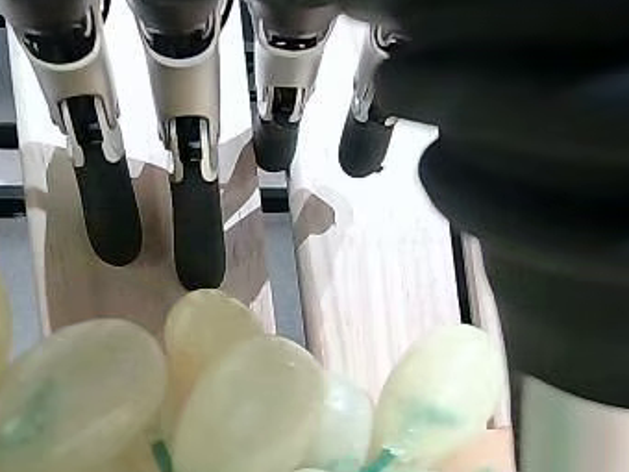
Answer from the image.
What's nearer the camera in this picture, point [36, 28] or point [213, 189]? Point [36, 28].
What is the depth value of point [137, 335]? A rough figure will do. 0.09m.
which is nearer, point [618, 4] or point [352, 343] Point [618, 4].
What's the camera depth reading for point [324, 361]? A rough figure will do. 0.15m.
